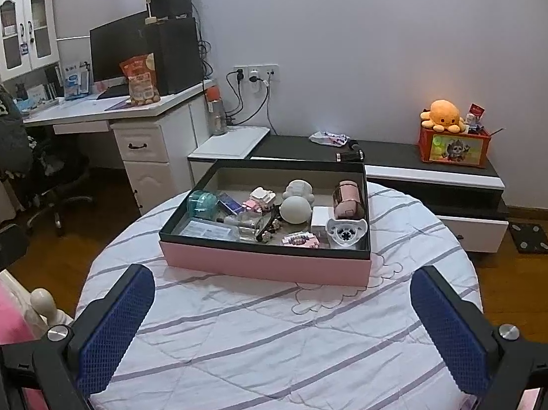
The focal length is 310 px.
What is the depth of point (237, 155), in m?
1.424
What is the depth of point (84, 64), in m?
1.835
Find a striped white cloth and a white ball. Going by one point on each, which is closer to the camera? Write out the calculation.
Striped white cloth: pixel (240, 380), depth ≈ 26.2 cm
White ball: pixel (295, 210), depth ≈ 46.6 cm
Comparison: 26.2 < 46.6
Closer to the camera: striped white cloth
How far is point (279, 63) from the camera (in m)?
1.498
